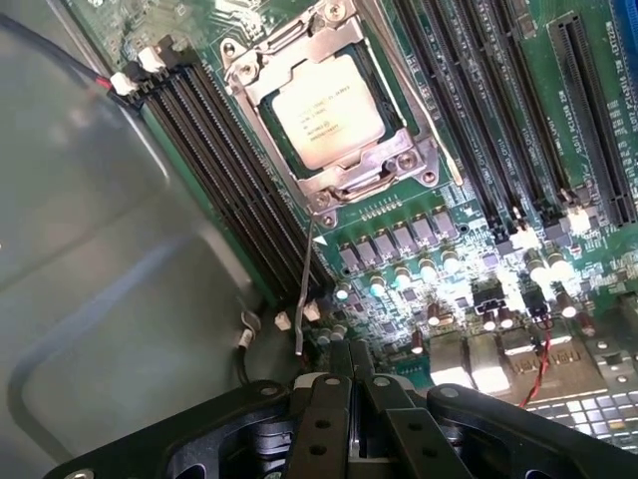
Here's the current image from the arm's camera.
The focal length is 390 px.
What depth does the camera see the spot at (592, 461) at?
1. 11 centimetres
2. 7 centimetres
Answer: 2
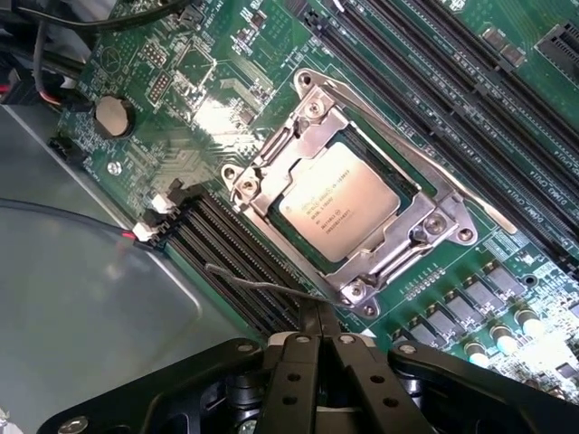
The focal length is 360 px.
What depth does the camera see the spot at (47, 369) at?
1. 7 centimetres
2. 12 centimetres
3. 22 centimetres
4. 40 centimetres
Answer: 2
